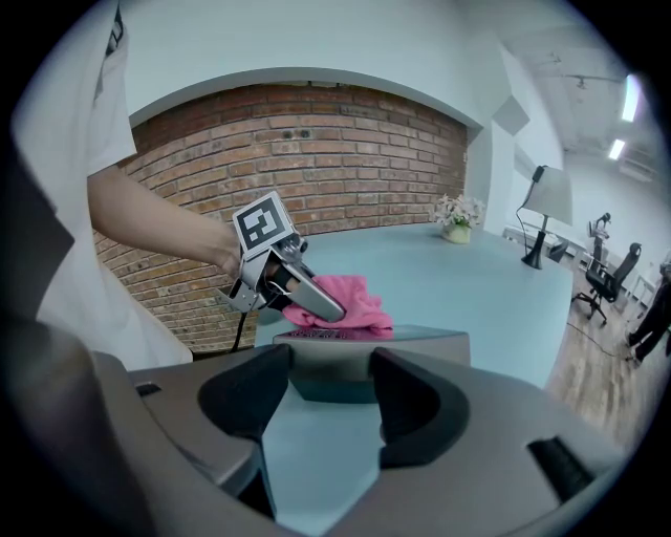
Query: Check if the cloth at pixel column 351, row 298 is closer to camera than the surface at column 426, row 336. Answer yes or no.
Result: no
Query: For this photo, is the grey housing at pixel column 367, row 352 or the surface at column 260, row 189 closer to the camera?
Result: the grey housing at pixel column 367, row 352
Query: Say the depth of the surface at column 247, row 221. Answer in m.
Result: 0.174 m
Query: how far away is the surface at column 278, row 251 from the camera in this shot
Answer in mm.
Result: 181 mm
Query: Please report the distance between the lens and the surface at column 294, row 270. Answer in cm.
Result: 18.3 cm
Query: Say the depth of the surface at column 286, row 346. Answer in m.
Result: 0.096 m
